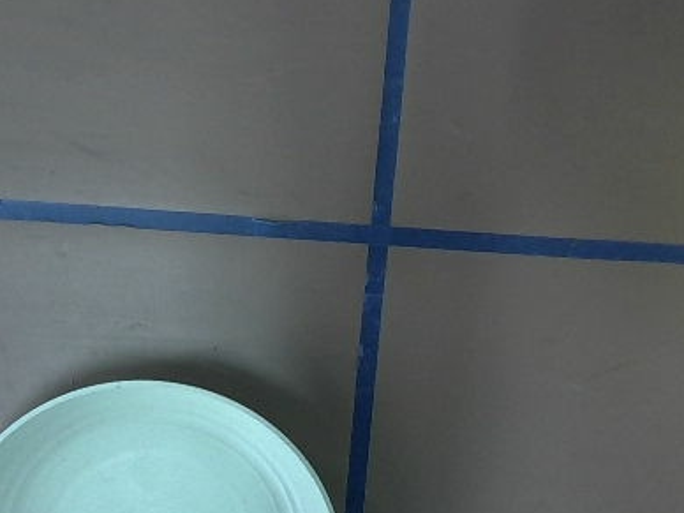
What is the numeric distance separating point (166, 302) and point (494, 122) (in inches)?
7.41

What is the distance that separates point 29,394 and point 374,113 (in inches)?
8.94

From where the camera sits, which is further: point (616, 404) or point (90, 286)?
point (616, 404)

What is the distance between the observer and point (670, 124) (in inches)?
16.52

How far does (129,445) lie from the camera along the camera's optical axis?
0.42 metres

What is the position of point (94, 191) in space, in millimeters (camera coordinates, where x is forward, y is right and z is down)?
(403, -123, -32)

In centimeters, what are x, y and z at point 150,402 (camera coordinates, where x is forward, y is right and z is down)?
(41.0, -9.7, 7.5)

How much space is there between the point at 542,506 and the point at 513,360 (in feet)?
0.28

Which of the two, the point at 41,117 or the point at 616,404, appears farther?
the point at 616,404

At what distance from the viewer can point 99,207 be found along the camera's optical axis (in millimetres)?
404

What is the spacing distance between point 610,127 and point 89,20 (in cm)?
26.2

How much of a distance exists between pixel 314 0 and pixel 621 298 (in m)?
0.22

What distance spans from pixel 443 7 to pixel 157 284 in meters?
0.20

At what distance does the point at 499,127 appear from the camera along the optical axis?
414mm

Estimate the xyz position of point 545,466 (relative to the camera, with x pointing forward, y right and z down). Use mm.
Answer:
(438, 110, 113)

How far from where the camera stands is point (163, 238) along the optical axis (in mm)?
408

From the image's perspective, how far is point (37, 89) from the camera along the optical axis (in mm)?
396

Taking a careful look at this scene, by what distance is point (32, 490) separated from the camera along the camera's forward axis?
41.6 centimetres

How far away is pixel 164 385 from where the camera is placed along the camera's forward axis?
39.2 centimetres

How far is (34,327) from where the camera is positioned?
41.0cm
